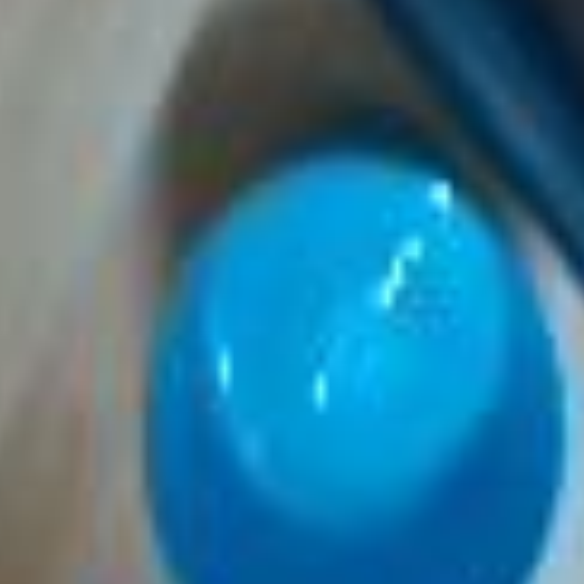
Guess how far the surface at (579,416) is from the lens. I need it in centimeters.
36.4 centimetres

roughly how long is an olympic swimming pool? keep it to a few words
50 metres

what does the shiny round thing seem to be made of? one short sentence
it looks like it's made of glossy plastic.

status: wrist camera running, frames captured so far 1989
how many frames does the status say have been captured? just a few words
1989 frames

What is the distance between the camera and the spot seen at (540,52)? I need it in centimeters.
17.4 centimetres

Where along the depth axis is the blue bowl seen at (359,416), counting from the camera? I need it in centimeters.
36.5 centimetres

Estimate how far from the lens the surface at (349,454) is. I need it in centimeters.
36.8 centimetres

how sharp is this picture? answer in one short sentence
it's pretty blurry and low-res.

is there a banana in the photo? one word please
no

